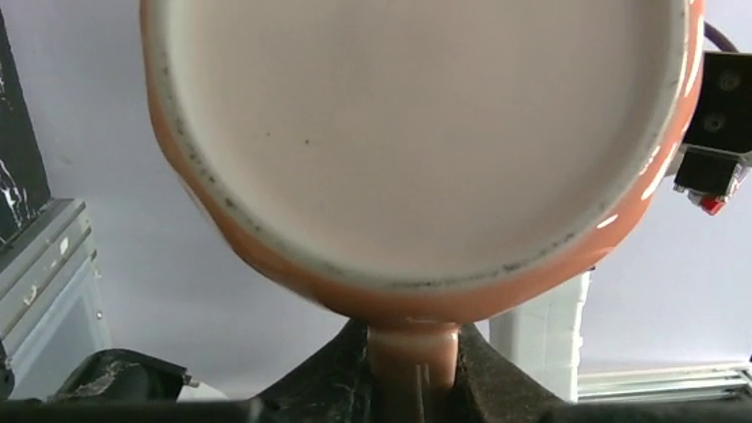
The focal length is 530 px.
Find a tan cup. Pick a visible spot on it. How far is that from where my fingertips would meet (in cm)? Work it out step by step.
Where the fingertips would meet: pixel (416, 308), depth ≈ 14.9 cm
Tan cup: pixel (412, 311), depth ≈ 8.0 cm
Forward = object depth − fingertip depth = 8.0 − 14.9 = -6.9 cm
Right of the fingertips ≈ 0.0 cm
Down from the fingertips ≈ -0.8 cm
Straight-line distance = √(forward² + right² + down²) = √((-6.9)² + 0.0² + (-0.8)²) = 6.9 cm
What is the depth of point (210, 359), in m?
0.69
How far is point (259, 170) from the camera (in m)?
0.08
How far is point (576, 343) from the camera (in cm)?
34.7
